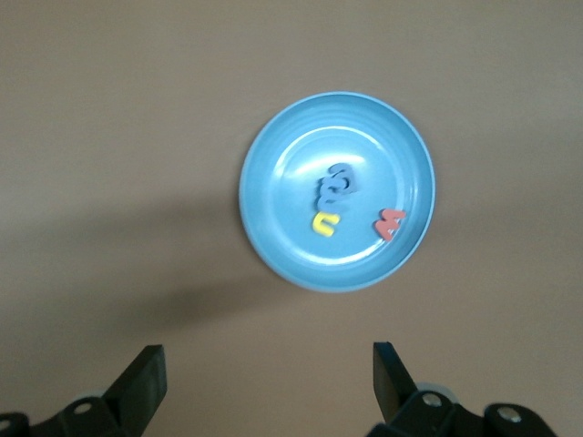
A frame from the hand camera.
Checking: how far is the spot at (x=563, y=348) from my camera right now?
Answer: about 43 centimeters
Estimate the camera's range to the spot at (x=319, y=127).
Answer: about 36 centimeters
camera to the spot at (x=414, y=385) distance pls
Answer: about 12 centimeters
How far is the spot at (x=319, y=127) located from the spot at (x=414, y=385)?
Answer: about 28 centimeters
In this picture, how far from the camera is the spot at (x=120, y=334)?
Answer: about 36 centimeters
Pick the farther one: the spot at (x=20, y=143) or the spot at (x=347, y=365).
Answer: the spot at (x=347, y=365)
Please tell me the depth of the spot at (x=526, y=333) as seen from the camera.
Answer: about 42 centimeters
